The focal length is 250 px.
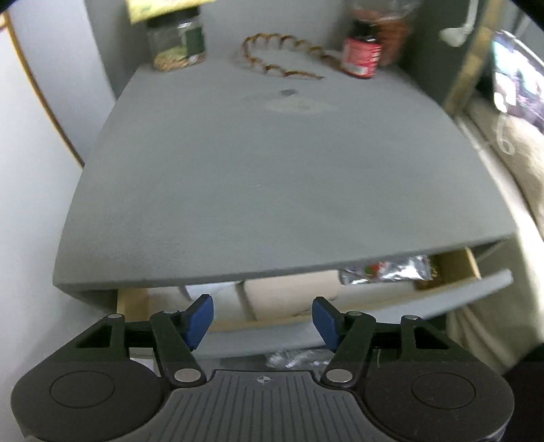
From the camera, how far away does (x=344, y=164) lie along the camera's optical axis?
21.6 centimetres

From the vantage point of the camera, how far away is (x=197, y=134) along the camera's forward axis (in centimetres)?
22.8

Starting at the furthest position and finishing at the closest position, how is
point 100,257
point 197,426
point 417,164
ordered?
point 417,164 → point 100,257 → point 197,426

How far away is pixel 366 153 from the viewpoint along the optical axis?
224 millimetres

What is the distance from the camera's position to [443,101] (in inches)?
11.80

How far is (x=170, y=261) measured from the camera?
0.540ft

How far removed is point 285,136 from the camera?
0.230 meters

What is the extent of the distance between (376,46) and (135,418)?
451mm

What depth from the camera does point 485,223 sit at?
19.1 centimetres

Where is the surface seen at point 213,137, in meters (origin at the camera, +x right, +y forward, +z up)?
(-0.054, 0.227, 0.099)

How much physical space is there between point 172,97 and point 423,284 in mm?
424

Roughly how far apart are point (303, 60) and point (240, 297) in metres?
0.375

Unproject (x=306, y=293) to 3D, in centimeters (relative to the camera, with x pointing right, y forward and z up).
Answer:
(4.2, 28.0, -6.0)

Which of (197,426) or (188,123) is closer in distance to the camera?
(197,426)

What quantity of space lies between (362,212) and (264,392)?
169 mm

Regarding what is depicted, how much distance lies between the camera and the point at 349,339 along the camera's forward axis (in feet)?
0.253

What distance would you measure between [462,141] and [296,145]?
0.246m

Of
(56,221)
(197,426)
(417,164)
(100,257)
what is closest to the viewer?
(197,426)

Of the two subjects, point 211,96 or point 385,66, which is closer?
point 211,96

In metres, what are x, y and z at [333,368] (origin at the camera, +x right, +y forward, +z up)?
(0.018, 0.061, -0.035)

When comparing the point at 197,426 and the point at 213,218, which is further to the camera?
the point at 213,218

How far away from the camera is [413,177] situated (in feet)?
0.700

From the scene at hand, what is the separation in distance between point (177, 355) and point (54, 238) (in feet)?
1.332
